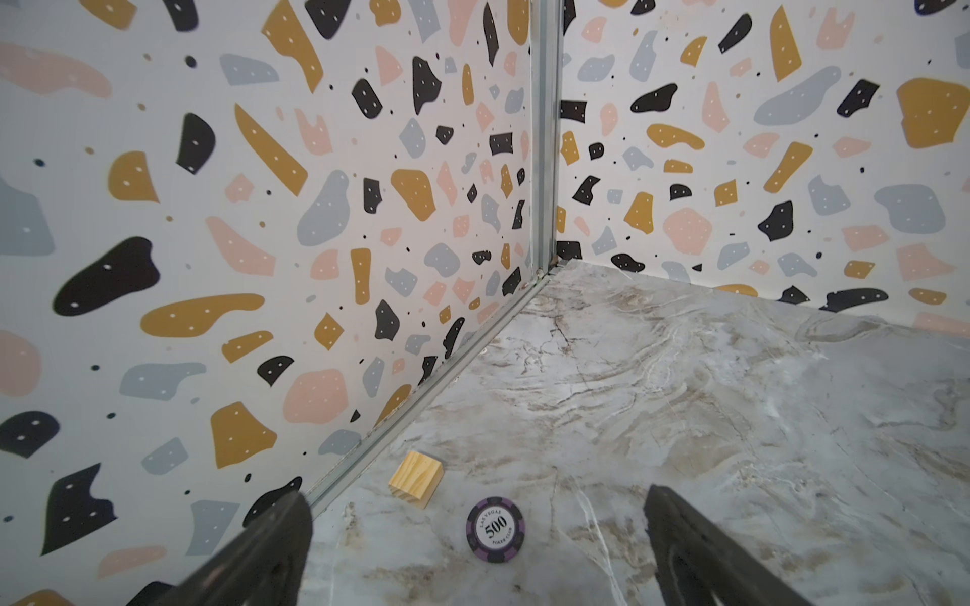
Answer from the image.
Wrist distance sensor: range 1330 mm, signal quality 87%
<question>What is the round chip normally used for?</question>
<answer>Placing bets in card games</answer>
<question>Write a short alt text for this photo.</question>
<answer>A small wooden block and a poker chip lie on a marble-patterned surface between two speckled walls.</answer>
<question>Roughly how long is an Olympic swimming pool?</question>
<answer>An Olympic swimming pool is 50 metres long.</answer>
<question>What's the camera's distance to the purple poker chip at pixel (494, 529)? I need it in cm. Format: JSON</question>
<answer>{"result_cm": 23.1}</answer>
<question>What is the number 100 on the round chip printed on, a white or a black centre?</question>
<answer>The number on the chip is 500, not 100, and it is on a white centre.</answer>
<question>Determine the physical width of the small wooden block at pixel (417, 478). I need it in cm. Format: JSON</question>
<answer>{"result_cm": 3.2}</answer>
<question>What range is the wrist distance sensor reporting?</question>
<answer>The wrist distance sensor reports a range of 1330 mm.</answer>
